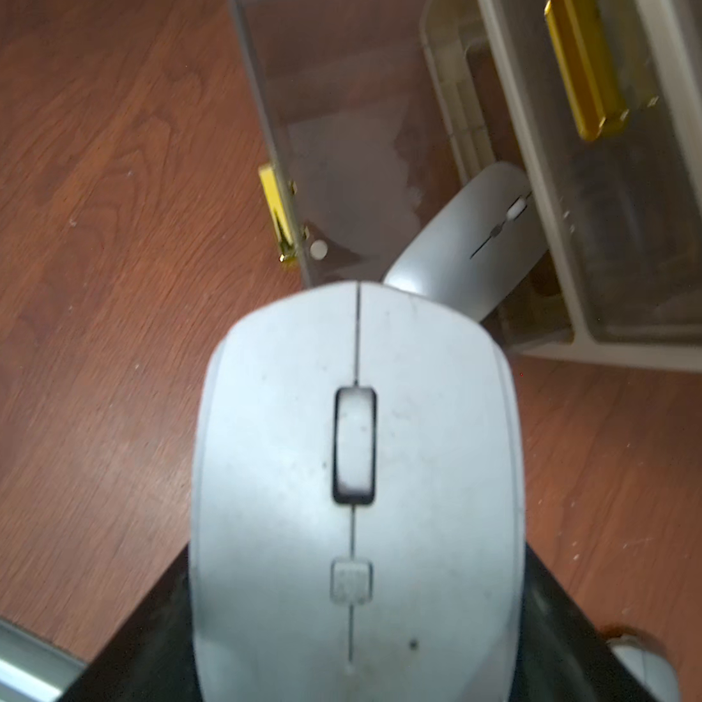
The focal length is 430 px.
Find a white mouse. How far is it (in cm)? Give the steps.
Pixel: (356, 549)
Opposite edges: (193, 492), (522, 492)
Size in the image = 522 − 193 = 329 px
Real size ≈ 5.4 cm
Distance from the camera = focal length × real size ÷ size in the image = 430 × 5.4 ÷ 329 = 7.1 cm
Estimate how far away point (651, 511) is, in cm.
28.9
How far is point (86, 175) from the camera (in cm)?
25.0
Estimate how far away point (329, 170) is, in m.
0.266
